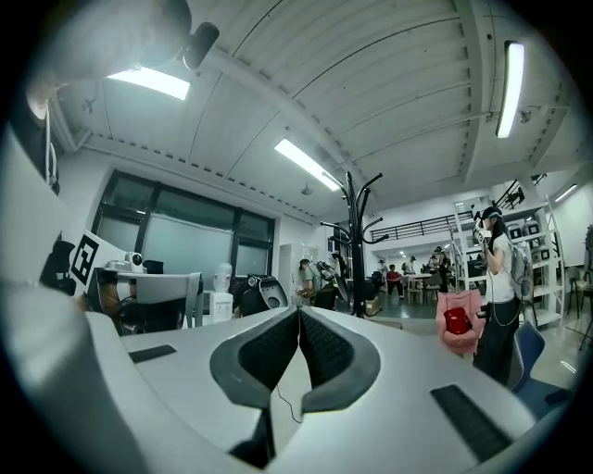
Question: From this vantage point, how far off is the spot at (356,180) in centimeters? Format: JSON
Answer: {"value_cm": 216}

Question: Find a black coat rack. Give the pixel, then the depth in centimeters. Format: JSON
Answer: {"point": [354, 242], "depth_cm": 60}

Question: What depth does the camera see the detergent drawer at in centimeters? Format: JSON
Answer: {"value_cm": null}

Question: The spot at (397,161) or the spot at (280,210), farther from camera? Format: JSON
Answer: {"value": "spot at (280,210)"}

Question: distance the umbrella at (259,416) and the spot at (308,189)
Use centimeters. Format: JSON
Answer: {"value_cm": null}

